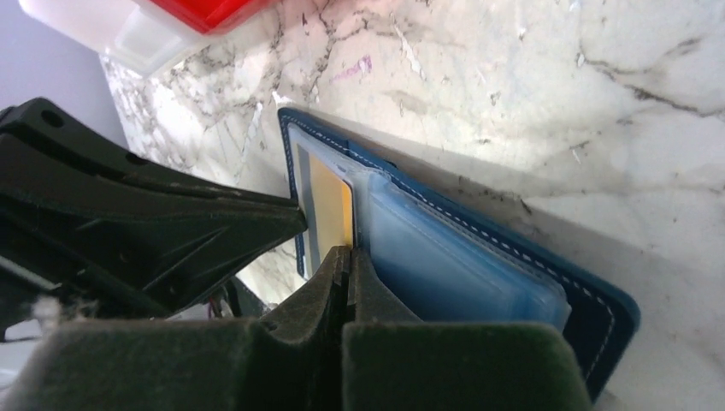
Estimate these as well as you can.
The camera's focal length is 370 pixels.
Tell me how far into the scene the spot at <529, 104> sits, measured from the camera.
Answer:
9.3 cm
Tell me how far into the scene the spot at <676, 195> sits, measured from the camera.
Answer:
7.7 cm
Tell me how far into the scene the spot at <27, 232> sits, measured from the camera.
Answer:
13.4 cm
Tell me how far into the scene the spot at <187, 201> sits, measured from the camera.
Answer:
16.1 cm
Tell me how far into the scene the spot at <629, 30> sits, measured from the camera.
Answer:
7.3 cm
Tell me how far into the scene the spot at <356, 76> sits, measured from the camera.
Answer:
13.6 cm
